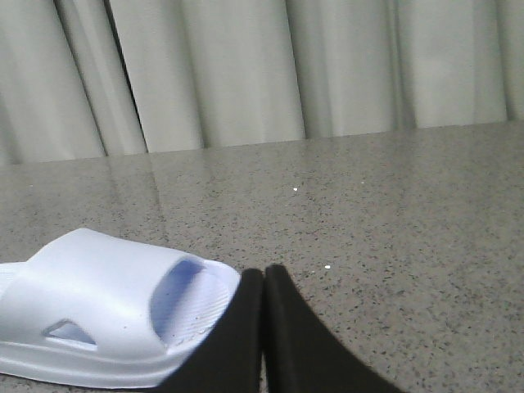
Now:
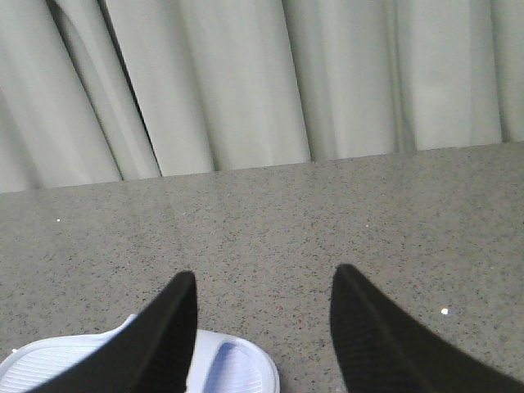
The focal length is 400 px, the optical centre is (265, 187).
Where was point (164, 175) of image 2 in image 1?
[151, 151]
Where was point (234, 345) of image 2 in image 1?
[202, 267]
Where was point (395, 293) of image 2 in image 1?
[392, 233]
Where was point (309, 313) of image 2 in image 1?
[292, 250]
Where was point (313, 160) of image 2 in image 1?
[307, 138]
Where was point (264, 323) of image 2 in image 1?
[240, 259]
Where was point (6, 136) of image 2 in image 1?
out of view
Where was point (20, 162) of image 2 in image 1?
[1, 135]
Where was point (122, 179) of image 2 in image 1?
[106, 155]
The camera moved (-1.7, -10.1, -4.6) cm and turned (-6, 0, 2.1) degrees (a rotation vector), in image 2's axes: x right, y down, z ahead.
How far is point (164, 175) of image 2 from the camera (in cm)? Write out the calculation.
Same point in image 1: (151, 151)
Lens distortion: small
Without the rotation = (151, 151) rotated by (6, 0, -2.1) degrees = (147, 113)
Disparity in y = 113 − 175 = -62 px
Pixels from centre = 113 − 187 = -74 px
Depth = (focal length × move down − pixels from centre × move ahead) ÷ disparity = (400 × (-10.1) − (-74) × (-4.6)) ÷ (-62) = (-4040 − 340.4) ÷ (-62) = -4380.4 ÷ (-62) = 70.7 cm
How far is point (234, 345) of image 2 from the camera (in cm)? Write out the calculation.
Same point in image 1: (202, 267)
Lens distortion: small
Without the rotation = (202, 267) rotated by (6, 0, -2.1) degrees = (205, 226)
Disparity in y = 226 − 345 = -119 px
Pixels from centre = 226 − 187 = 39 px
Depth = (focal length × move down − pixels from centre × move ahead) ÷ disparity = (400 × (-10.1) − 39 × (-4.6)) ÷ (-119) = (-4040 − (-179.4)) ÷ (-119) = -3860.6 ÷ (-119) = 32.4 cm
